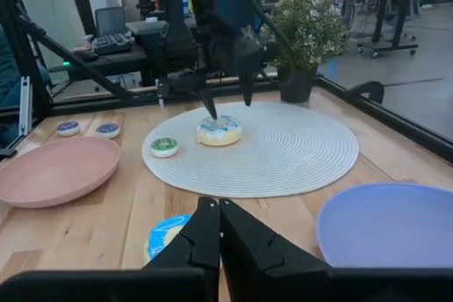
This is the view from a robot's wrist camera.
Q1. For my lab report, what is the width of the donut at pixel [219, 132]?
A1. Roughly 7.9 centimetres

